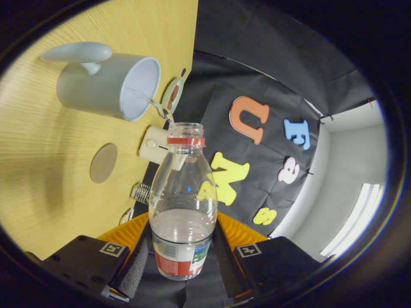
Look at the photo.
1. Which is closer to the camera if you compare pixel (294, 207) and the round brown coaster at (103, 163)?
the round brown coaster at (103, 163)
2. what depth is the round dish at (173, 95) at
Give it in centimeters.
54.6 cm
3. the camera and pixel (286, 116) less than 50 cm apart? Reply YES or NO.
NO
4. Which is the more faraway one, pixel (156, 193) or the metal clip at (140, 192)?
the metal clip at (140, 192)
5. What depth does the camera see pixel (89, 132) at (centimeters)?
19.0 cm
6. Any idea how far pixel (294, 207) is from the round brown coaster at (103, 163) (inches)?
66.2 in
